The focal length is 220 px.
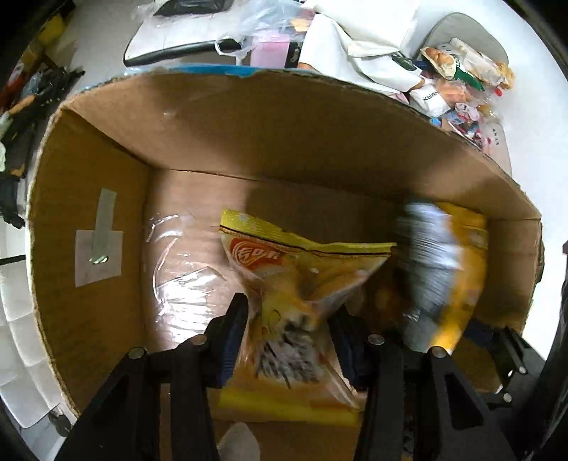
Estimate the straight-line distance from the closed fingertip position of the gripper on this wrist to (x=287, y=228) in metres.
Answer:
0.05

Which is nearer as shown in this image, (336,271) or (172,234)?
(336,271)

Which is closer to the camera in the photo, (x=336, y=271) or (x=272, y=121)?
(x=272, y=121)

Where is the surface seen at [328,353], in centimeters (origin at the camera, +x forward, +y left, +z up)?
(9.1, -2.0, -5.3)

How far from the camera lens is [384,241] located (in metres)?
0.17

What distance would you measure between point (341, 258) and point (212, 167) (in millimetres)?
98

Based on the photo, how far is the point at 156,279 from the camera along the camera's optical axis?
14.4cm

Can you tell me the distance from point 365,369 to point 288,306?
0.153 feet

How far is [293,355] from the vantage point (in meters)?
0.09

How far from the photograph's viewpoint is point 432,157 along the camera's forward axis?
0.254 feet

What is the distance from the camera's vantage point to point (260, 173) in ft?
0.46

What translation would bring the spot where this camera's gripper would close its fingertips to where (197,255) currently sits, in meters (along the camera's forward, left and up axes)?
(0.018, 0.063, 0.024)

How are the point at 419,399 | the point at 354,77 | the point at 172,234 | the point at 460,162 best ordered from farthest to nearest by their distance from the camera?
the point at 354,77 → the point at 172,234 → the point at 460,162 → the point at 419,399

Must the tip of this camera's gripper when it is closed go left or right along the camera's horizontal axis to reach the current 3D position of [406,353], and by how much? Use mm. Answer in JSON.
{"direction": "right", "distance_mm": 47}

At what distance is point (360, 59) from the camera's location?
1.430 feet

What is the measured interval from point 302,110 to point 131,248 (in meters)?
0.14

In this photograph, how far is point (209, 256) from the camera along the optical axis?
0.492 ft

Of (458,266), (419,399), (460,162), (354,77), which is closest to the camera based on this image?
(419,399)

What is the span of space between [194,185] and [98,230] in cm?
7.6

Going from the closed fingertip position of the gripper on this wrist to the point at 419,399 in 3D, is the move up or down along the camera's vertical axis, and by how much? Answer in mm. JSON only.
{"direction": "down", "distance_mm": 23}

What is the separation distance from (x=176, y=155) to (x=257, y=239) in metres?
0.07

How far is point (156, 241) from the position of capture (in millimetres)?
142

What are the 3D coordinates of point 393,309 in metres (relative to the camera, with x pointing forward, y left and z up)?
(0.128, -0.072, -0.046)

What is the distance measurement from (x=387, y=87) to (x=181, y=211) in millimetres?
701

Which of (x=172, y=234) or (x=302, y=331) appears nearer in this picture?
(x=302, y=331)

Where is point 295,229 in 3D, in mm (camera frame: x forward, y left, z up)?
(158, -7, 8)

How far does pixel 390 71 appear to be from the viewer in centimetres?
44.5
